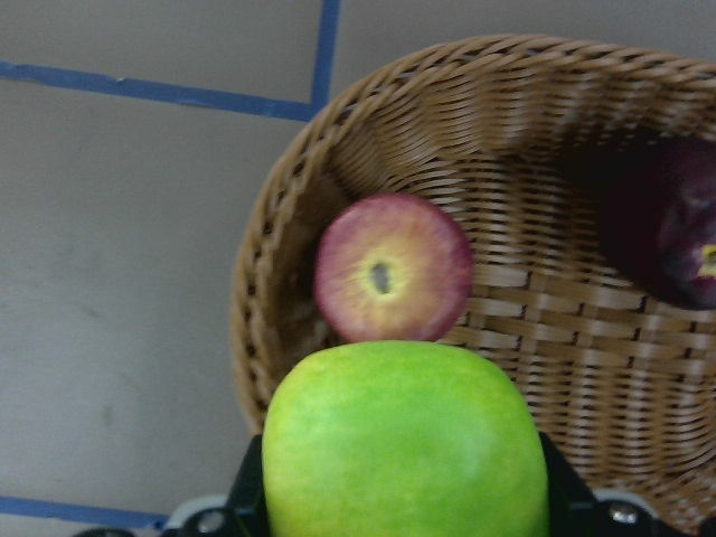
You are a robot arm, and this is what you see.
Question: I want to know how far the point at <653, 434> is from the camera.
A: 28 cm B: 8 cm C: 54 cm D: 15 cm
Answer: A

Question: Is the point at <437, 470> at a shallower depth than the point at <229, 218>?
A: No B: Yes
Answer: B

Question: Need depth of the point at <186, 163> from the camera.
A: 107 cm B: 55 cm C: 28 cm D: 210 cm
Answer: C

